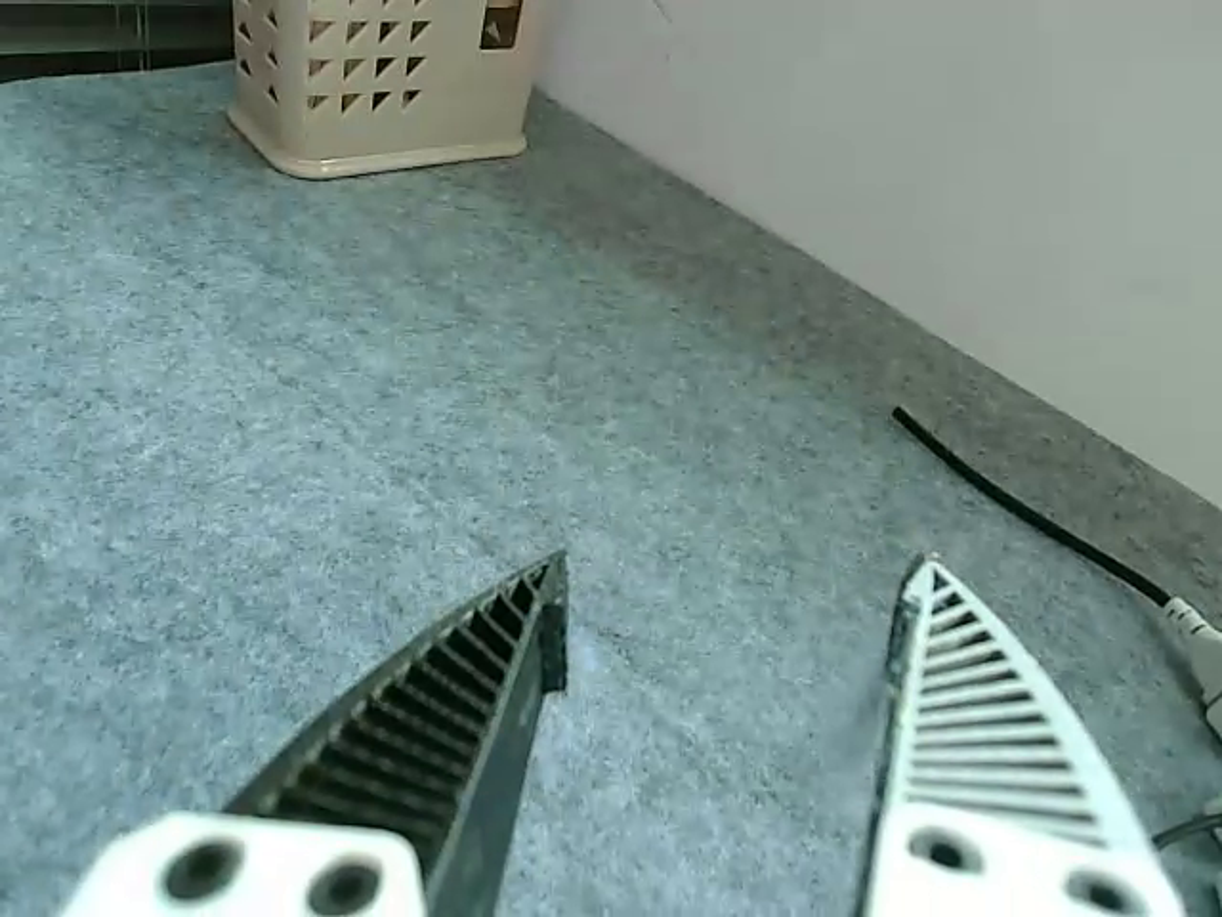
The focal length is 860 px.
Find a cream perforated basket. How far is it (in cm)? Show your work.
Location: (384, 79)
Endpoints: (235, 89), (531, 89)
Size in pixels = 531 − 235 = 296 px
True size ≈ 13.6 cm
Distance = focal length × true size ÷ size in pixels = 860 × 13.6 ÷ 296 = 39.5 cm
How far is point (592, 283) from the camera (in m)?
0.389
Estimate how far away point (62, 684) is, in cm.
19.7
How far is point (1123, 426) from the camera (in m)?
0.418
